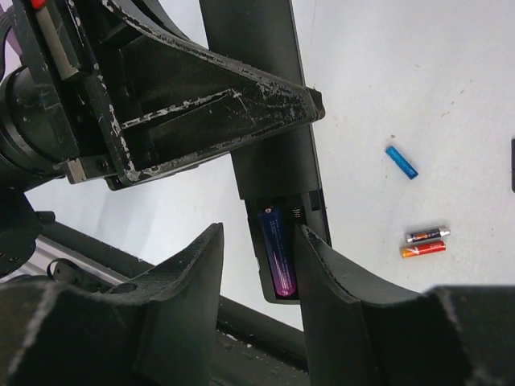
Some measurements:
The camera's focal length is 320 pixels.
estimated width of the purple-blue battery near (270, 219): 0.011m.
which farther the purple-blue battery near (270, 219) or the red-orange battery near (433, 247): The red-orange battery.
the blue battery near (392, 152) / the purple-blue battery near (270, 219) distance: 0.257m.
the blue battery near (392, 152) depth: 0.349m.
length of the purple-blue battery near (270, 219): 0.043m.
